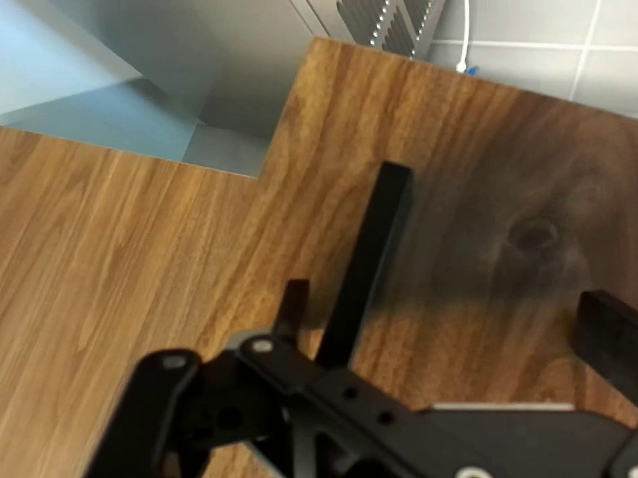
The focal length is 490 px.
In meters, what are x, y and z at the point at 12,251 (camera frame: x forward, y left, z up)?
(0.570, 0.342, -0.015)

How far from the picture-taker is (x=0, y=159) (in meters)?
0.641

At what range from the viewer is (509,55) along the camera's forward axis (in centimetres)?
75.2

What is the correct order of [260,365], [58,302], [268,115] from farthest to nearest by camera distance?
[268,115], [58,302], [260,365]

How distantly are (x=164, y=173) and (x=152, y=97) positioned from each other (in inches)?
18.73

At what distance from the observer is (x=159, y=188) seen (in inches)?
19.56

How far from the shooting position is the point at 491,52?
0.768 m

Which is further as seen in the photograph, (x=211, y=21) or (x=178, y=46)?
(x=178, y=46)

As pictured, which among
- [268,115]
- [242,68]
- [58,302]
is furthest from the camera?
[268,115]

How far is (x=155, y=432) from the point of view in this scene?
0.290 feet

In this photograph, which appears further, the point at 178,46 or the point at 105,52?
the point at 105,52

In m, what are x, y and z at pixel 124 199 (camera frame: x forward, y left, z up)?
(0.514, 0.198, 0.041)

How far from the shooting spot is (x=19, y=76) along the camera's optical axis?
722mm

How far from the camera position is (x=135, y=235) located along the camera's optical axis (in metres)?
0.491

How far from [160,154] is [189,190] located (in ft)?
1.725

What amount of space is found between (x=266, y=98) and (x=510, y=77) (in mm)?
378

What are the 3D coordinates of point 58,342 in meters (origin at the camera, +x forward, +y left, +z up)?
(0.493, 0.253, -0.102)

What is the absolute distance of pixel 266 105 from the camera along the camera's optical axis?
0.737m

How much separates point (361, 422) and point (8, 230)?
0.621 meters

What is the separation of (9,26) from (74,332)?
1.560 feet

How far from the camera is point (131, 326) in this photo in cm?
45.6

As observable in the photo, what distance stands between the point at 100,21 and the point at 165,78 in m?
0.131

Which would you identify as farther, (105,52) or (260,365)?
(105,52)
